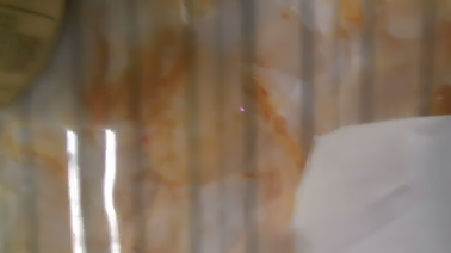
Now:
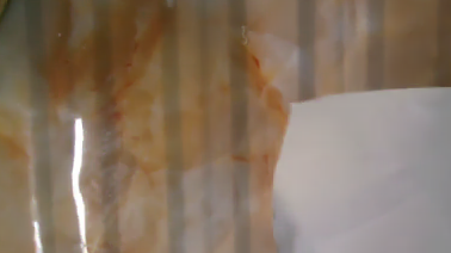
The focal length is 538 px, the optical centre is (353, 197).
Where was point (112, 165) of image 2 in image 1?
[141, 181]
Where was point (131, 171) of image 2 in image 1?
[157, 187]
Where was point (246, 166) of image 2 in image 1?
[255, 182]
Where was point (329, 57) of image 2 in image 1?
[326, 89]
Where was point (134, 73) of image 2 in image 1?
[160, 103]
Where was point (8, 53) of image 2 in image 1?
[55, 85]
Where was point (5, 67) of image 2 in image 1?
[52, 97]
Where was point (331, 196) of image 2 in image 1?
[328, 208]
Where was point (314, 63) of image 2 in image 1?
[313, 94]
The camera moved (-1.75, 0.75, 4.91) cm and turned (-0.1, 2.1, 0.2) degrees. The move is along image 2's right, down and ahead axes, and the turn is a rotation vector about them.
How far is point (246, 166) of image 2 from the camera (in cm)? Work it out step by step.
Match in image 1: (255, 182)
Lens distortion: small
With the camera's turn undone = (255, 182) rotated by (0.1, -2.1, -0.2) degrees = (234, 181)
Parallax in y = 181 - 166 = 15 px
Pixels from centre = 181 - 197 = -16 px
Depth = (focal length × move down - pixels from centre × move ahead) / parallax = (538 × 0.75 - (-16) × 4.91) / 15 = (403.5 - (-78.56)) / 15 = 482.06 / 15 = 32.1 cm
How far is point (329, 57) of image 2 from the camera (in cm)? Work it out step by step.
Match in image 1: (326, 89)
Lens distortion: small
With the camera's turn undone = (326, 89) rotated by (0.1, -2.1, -0.2) degrees = (306, 88)
Parallax in y = 88 - 57 = 31 px
Pixels from centre = 88 - 197 = -109 px
Depth = (focal length × move down - pixels from centre × move ahead) / parallax = (538 × 0.75 - (-109) × 4.91) / 31 = (403.5 - (-535.19)) / 31 = 938.69 / 31 = 30.3 cm
